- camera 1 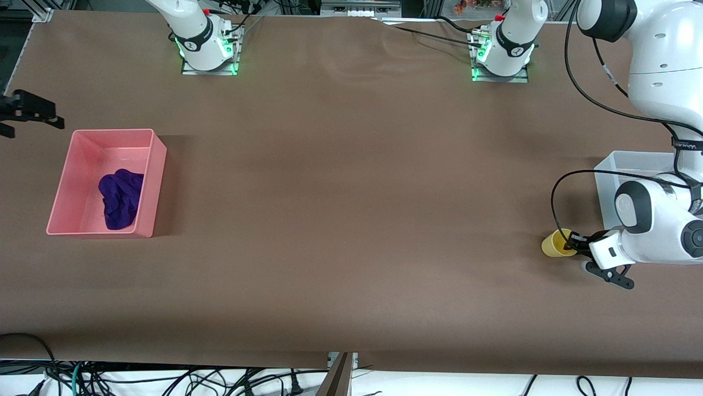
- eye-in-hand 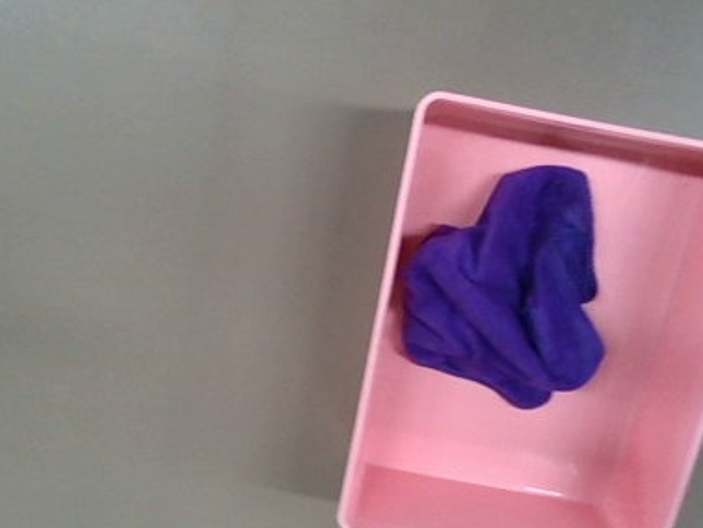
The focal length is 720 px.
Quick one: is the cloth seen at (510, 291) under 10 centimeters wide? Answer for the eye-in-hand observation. No.
